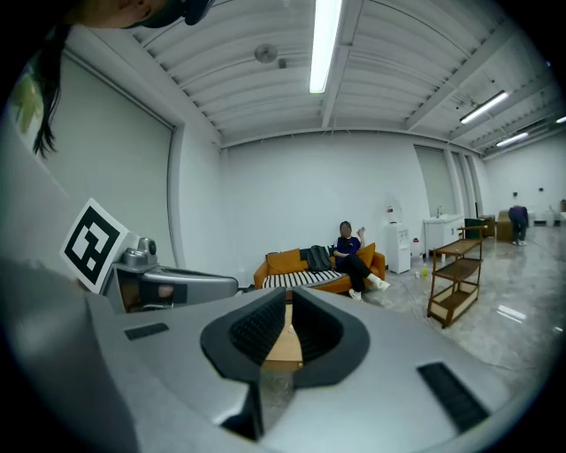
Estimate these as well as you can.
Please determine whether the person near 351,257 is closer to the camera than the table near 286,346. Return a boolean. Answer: false
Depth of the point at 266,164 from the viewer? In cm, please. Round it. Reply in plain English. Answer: The point at 266,164 has a depth from the camera of 227 centimeters.
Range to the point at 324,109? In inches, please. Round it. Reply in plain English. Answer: The camera is separated from the point at 324,109 by 65 inches.
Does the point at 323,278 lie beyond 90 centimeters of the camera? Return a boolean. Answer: true
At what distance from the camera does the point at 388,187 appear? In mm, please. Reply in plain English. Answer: In this image, the depth of the point at 388,187 is roughly 2078 millimeters.
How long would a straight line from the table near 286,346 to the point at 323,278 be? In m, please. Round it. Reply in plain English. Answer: The actual distance between the table near 286,346 and the point at 323,278 is close to 1.10 meters.
